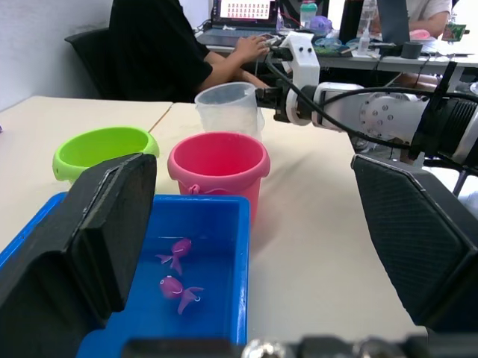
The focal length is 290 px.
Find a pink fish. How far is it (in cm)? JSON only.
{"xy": [172, 287], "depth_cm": 26.5}
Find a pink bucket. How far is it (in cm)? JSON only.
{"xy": [213, 163], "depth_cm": 39.0}
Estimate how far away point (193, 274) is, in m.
0.29
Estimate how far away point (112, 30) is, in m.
0.91
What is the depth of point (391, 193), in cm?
7.7
